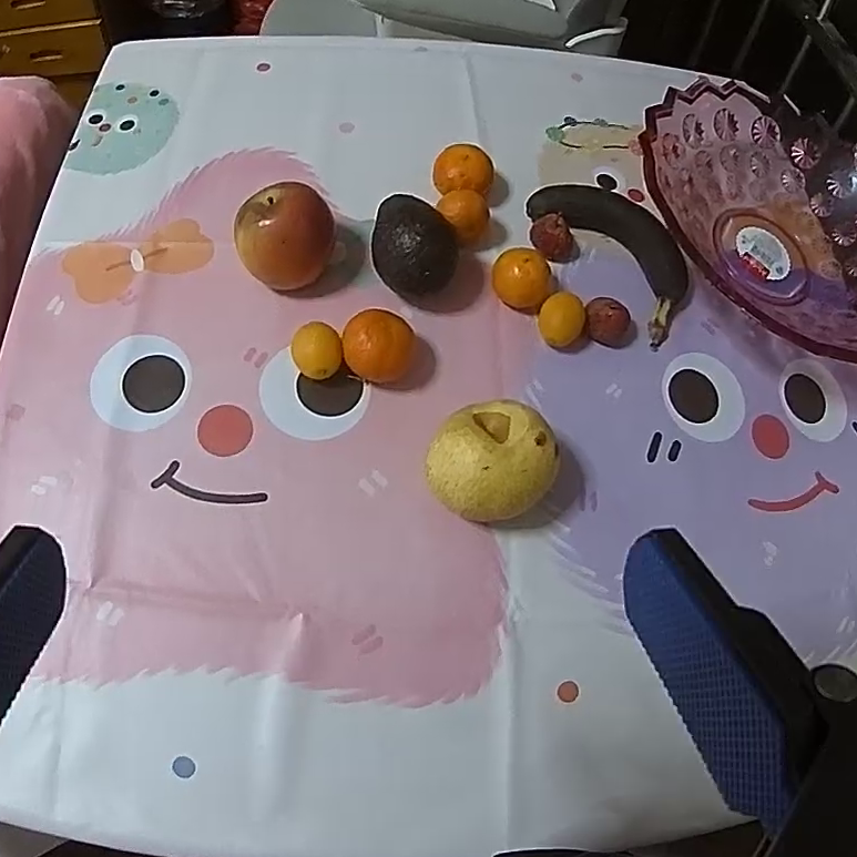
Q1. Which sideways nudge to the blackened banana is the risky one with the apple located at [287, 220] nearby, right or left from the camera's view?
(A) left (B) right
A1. (A)

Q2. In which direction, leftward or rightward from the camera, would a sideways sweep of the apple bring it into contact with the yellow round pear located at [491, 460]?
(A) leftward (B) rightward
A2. (B)

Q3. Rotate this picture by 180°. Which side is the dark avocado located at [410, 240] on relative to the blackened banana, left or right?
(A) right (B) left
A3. (A)

